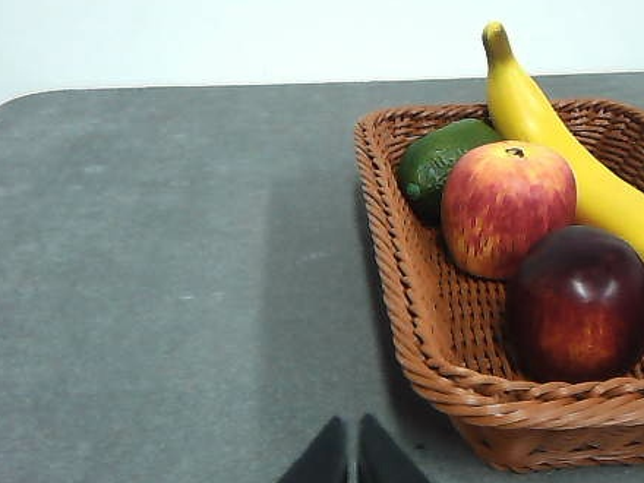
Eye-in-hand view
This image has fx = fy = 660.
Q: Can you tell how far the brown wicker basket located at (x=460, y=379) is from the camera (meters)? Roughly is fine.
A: 0.21 m
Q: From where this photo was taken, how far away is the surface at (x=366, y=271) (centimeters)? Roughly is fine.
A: 39 cm
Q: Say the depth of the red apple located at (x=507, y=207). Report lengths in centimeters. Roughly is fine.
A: 32 cm
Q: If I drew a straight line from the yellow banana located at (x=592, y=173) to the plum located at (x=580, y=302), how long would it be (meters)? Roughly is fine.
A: 0.14 m
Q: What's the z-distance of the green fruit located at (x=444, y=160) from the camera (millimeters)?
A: 390 mm
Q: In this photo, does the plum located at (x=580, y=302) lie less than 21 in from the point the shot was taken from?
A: yes
